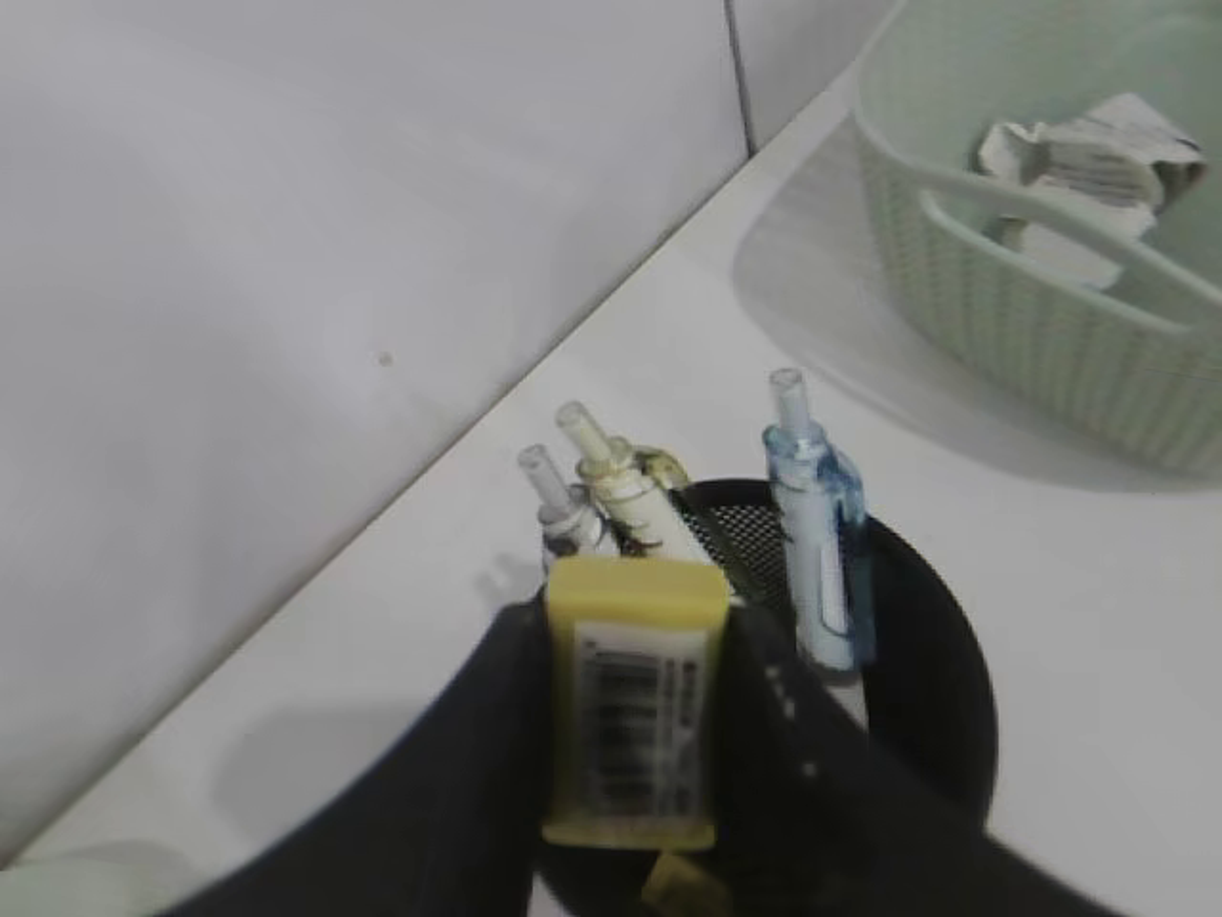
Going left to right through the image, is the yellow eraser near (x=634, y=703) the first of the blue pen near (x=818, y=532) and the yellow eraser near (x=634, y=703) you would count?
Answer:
yes
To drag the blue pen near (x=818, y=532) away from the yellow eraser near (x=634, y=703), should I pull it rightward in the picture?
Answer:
yes
